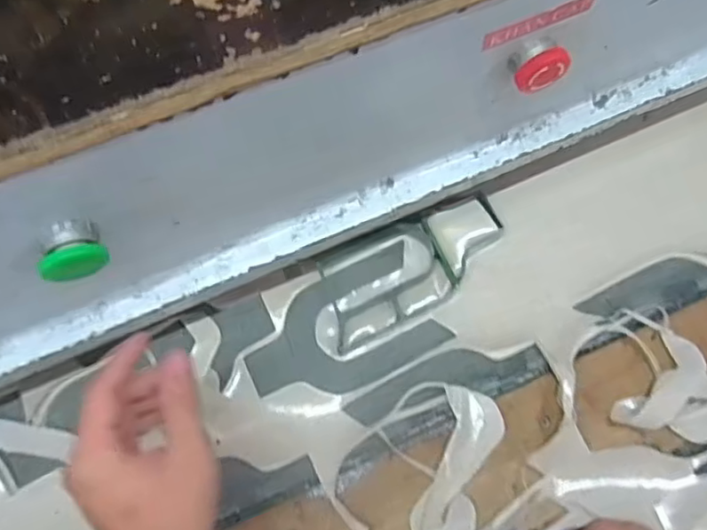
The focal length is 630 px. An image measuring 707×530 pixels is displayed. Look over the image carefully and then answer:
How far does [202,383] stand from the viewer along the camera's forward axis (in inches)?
22.77

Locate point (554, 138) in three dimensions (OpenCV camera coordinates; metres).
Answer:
(0.175, -0.110, 0.522)

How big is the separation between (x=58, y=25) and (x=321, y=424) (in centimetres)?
37.6

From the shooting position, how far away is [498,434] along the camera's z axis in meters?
0.555

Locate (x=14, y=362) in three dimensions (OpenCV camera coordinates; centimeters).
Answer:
(-25.3, 7.0, 50.0)

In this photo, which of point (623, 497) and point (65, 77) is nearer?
point (65, 77)

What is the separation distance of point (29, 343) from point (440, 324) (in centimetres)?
33.6

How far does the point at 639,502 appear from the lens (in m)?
0.513

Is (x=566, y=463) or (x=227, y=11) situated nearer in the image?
(x=227, y=11)

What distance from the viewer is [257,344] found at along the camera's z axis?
0.591m

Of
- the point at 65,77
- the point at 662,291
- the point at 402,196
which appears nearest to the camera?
the point at 65,77

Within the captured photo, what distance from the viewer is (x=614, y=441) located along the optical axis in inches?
21.47

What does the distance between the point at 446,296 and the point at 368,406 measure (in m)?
0.122

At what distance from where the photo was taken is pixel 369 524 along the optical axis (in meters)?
0.545

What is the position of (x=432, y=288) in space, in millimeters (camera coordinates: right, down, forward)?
(76, 20, 593)

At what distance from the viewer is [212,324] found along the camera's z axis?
0.601m

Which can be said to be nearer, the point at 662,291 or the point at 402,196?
the point at 402,196

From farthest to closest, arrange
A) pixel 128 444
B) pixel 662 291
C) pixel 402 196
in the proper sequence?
1. pixel 662 291
2. pixel 402 196
3. pixel 128 444

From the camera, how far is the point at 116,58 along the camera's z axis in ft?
1.044

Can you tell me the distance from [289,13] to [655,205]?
1.493 ft

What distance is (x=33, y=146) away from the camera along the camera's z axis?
1.014 ft

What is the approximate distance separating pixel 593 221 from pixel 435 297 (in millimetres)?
179

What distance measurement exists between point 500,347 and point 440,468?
0.375 feet
